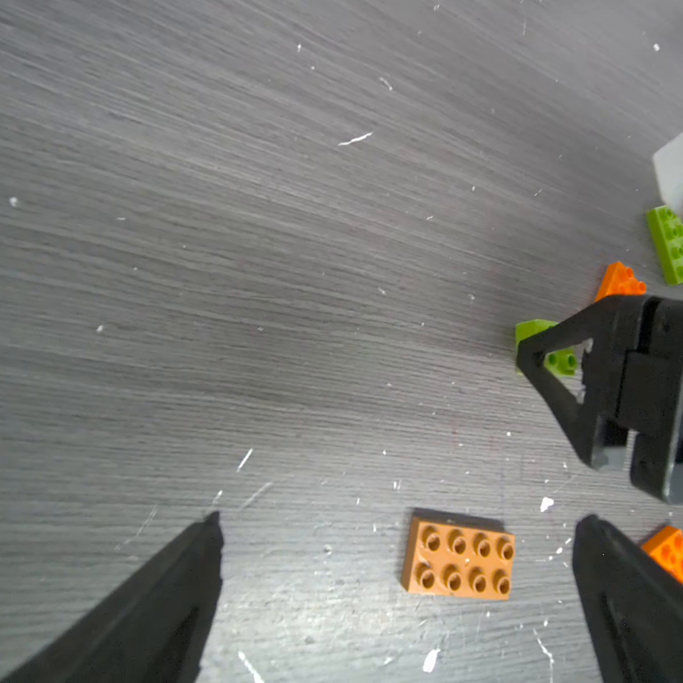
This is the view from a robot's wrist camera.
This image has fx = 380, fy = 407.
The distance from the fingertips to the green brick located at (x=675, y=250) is 35.1 cm.
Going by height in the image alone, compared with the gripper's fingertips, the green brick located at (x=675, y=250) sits higher.
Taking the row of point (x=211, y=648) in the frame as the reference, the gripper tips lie above it.
